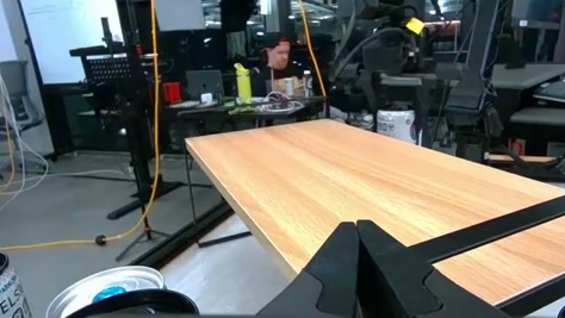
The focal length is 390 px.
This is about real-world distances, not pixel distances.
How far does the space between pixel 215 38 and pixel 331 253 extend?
3.719m

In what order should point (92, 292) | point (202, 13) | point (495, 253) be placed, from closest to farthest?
point (495, 253)
point (92, 292)
point (202, 13)

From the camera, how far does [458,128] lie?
684 mm

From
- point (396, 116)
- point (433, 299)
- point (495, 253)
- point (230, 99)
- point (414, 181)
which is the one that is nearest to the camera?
point (433, 299)

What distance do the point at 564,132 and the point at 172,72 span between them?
3.099 m

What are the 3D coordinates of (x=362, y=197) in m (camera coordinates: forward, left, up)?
(0.253, -0.054, -0.025)

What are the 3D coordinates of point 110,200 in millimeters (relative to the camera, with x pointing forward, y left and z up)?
(3251, 1392, -342)

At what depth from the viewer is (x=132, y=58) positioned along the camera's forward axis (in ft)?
7.731

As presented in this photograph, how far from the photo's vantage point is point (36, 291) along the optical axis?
2036 millimetres

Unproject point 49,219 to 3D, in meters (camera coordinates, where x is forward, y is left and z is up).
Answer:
(2.959, 1.703, -0.449)

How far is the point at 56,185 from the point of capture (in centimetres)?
377.4

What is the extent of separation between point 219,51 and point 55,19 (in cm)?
156.6

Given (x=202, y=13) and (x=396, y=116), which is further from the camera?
(x=202, y=13)

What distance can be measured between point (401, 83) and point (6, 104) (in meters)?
4.341

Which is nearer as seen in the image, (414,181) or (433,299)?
(433,299)

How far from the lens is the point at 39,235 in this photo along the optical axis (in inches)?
106.79

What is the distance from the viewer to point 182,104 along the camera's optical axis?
266.4cm

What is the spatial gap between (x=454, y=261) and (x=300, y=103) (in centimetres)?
225.0

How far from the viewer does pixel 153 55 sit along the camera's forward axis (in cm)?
234.7

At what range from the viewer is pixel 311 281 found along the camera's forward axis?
6.8cm

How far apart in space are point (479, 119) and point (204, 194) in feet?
9.094

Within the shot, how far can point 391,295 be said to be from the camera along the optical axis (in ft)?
0.219

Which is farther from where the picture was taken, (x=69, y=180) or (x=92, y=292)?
(x=69, y=180)
